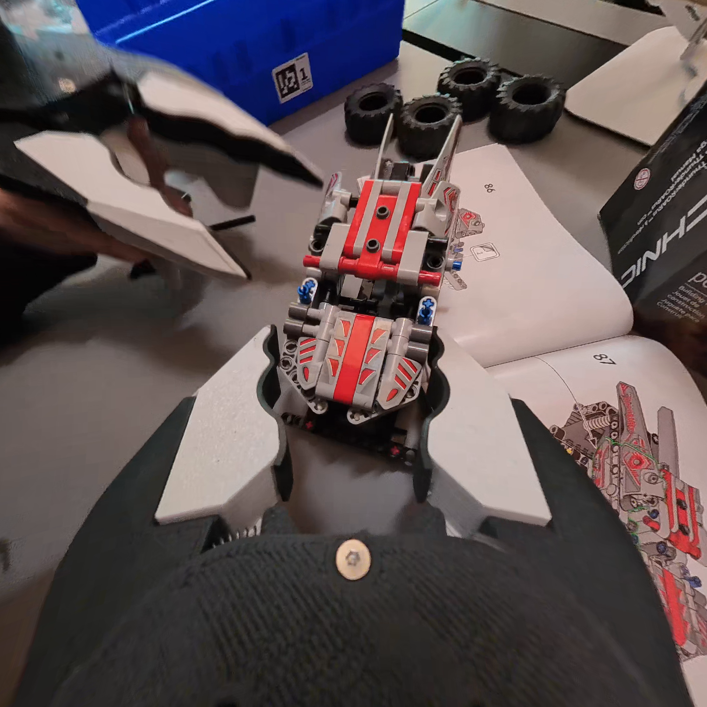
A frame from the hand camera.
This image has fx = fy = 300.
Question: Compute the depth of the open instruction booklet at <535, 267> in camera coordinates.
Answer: ~20.1 centimeters

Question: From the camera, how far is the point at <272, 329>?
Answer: ~12.5 centimeters

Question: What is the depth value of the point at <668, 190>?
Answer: ~15.5 centimeters

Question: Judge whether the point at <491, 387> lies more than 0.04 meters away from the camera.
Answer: yes

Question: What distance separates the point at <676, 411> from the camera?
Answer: ~14.5 centimeters

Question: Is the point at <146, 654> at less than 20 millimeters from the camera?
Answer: no

